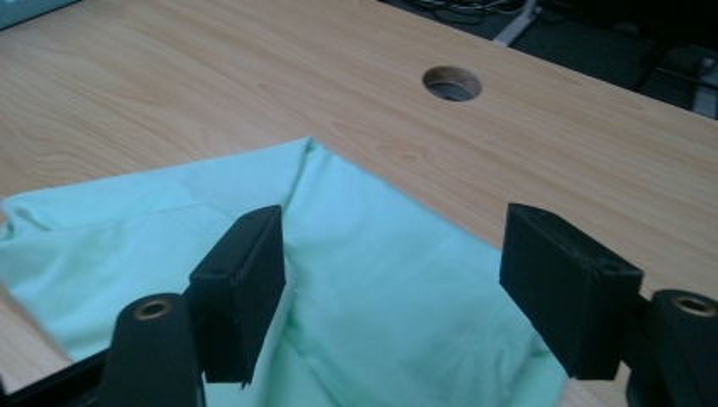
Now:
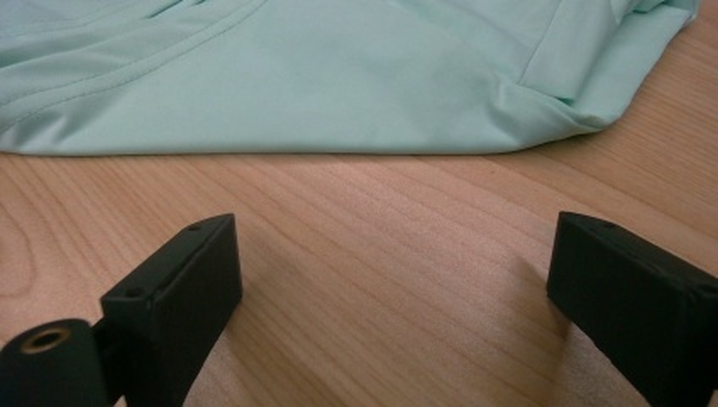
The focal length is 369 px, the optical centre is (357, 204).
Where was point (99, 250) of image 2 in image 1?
out of view
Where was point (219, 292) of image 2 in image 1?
on the gripper
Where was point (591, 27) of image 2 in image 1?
[484, 387]
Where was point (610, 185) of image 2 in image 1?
out of view
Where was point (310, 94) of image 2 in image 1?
out of view
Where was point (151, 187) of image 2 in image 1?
out of view
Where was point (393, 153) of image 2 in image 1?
out of view
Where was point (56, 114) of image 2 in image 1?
out of view
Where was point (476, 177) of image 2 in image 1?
out of view
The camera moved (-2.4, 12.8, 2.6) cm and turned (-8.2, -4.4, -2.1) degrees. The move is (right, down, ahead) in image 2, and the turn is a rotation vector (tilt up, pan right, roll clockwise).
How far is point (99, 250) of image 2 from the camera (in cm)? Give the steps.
Match in image 1: out of view, so can't triangulate
Depth ~ 10.4 cm
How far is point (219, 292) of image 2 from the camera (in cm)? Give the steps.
Match in image 1: it moves with the camera, so can't triangulate
Depth ~ 7.7 cm
